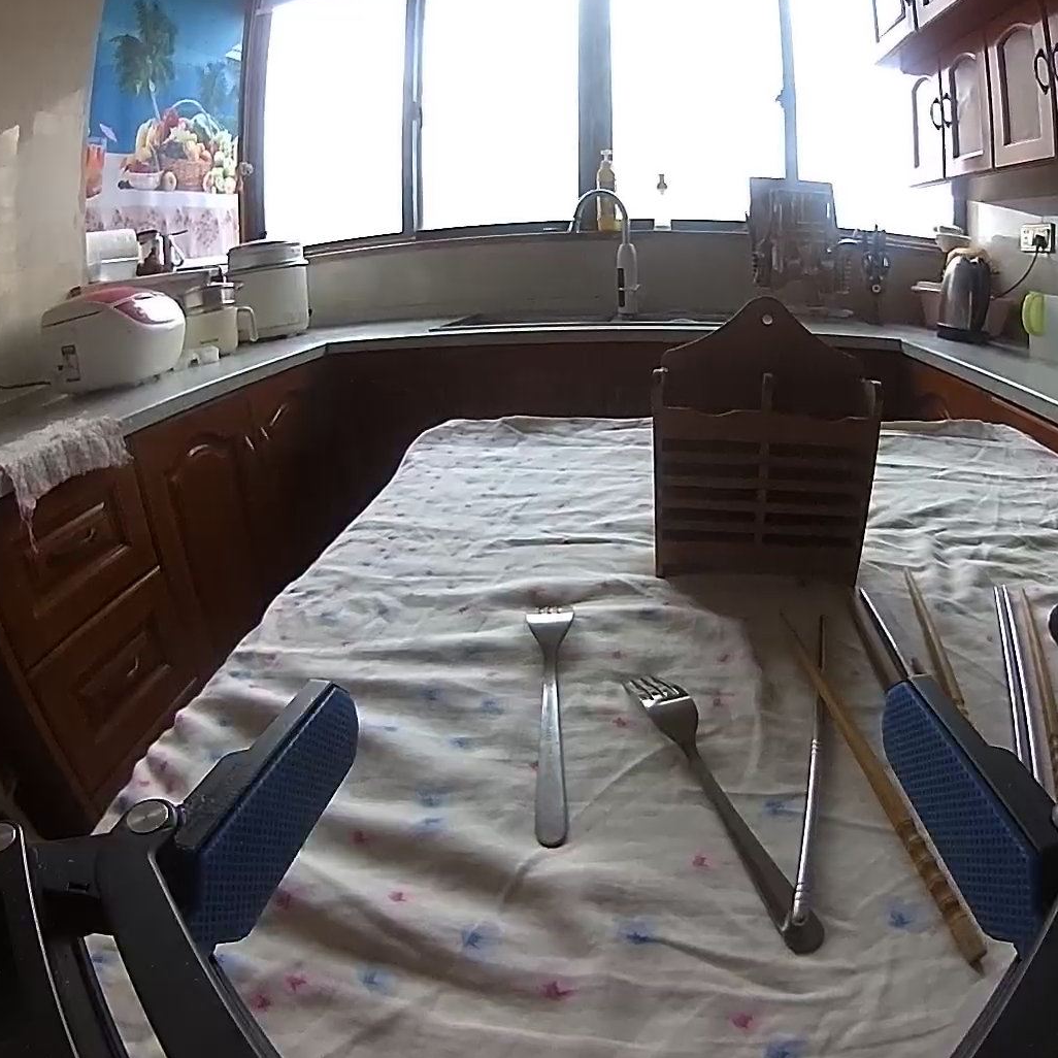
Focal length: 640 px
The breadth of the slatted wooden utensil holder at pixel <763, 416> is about 6 in.
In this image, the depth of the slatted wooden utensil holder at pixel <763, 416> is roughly 15 in.
